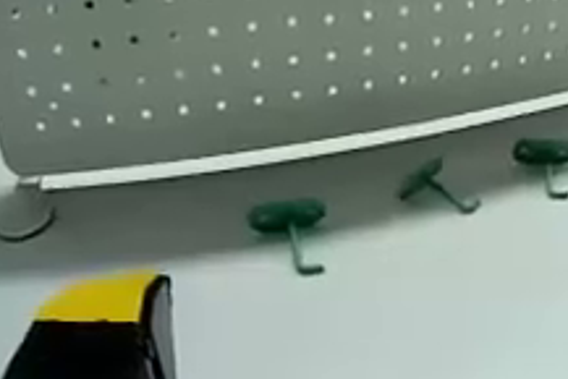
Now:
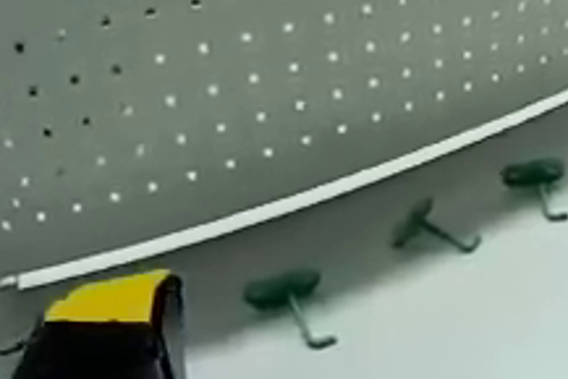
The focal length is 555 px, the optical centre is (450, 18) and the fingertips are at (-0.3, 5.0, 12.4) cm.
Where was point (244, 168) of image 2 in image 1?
[271, 107]
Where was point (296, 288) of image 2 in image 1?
[298, 219]
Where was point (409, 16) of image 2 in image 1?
out of view
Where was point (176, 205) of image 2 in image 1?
[201, 133]
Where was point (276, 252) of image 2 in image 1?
[286, 184]
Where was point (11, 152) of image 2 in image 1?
[59, 58]
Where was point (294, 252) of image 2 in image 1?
[303, 186]
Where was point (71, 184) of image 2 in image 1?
[109, 96]
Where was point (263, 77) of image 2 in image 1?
[300, 23]
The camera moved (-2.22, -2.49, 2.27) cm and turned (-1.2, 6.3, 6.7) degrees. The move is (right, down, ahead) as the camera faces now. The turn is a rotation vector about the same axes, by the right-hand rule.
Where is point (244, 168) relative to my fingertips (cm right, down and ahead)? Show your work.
Match in image 1: (271, 107)
Lens distortion: too large to triangulate
Depth by eye ≈ 32.1 cm
Right of the camera ≈ -12.8 cm
Down from the camera ≈ 9.4 cm
Offset = (right, down, depth) − fingertips = (-12.8, 9.4, 32.1) − (-0.3, 5.0, 12.4) = (-12.5, 4.4, 19.7) cm
Between the fingers? no
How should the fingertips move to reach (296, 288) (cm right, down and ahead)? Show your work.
Match in image 1: (298, 219)
Lens distortion: too large to triangulate
Depth by eye ≈ 27.1 cm
Right of the camera ≈ -8.5 cm
Down from the camera ≈ 14.9 cm
Offset = (right, down, depth) − fingertips = (-8.5, 14.9, 27.1) − (-0.3, 5.0, 12.4) = (-8.2, 9.9, 14.7) cm
Between the fingers? no
